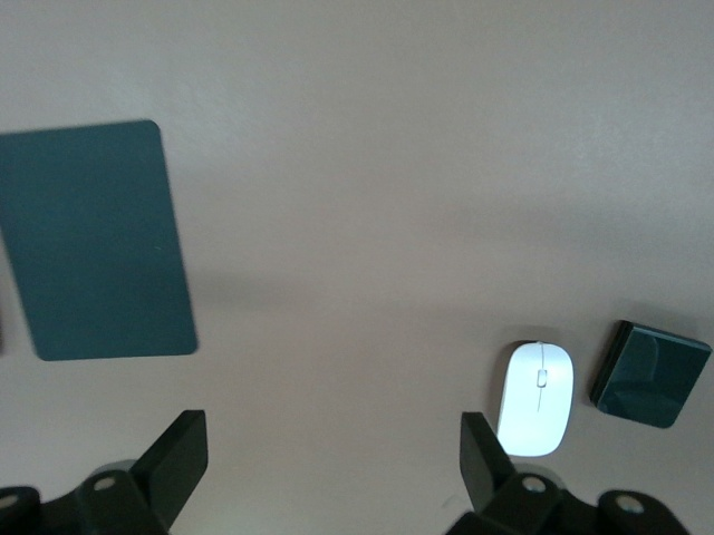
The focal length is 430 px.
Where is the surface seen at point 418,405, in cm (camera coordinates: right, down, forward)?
(5.4, 12.4, 40.3)

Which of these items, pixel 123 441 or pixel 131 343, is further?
pixel 123 441

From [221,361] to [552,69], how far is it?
373mm

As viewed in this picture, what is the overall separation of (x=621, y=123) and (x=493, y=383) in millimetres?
242

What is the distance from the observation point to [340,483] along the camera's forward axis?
0.43m

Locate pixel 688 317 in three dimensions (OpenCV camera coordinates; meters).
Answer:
(0.284, 0.039, 0.370)

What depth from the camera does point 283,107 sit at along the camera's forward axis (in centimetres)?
34.6

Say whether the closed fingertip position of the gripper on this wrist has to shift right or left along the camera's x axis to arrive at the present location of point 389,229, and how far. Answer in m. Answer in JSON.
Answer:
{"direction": "right", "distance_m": 0.035}

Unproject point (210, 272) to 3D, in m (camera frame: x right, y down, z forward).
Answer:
(-0.133, 0.000, 0.382)

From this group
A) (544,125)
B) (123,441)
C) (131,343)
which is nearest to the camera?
(544,125)

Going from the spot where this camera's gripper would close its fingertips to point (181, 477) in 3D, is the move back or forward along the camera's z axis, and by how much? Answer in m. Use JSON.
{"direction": "back", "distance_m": 0.034}

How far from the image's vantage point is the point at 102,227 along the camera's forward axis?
376 millimetres

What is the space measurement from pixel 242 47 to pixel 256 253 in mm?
165

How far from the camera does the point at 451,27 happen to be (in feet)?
1.07

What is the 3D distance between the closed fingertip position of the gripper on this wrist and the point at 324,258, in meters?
0.22

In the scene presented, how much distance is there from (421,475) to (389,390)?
9.7 centimetres

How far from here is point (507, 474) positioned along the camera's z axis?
115 mm

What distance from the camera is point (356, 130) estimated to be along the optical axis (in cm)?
34.7

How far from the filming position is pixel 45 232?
379 mm

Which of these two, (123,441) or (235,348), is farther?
(123,441)

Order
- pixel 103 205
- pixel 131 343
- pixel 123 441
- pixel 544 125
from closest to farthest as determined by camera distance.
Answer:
1. pixel 544 125
2. pixel 103 205
3. pixel 131 343
4. pixel 123 441

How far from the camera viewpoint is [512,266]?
36.7cm

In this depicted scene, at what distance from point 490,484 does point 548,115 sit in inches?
12.07

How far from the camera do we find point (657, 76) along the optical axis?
326 millimetres

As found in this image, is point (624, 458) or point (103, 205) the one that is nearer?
point (103, 205)

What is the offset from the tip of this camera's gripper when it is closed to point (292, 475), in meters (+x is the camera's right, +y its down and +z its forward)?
(-0.057, 0.140, 0.265)

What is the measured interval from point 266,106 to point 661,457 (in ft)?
1.56
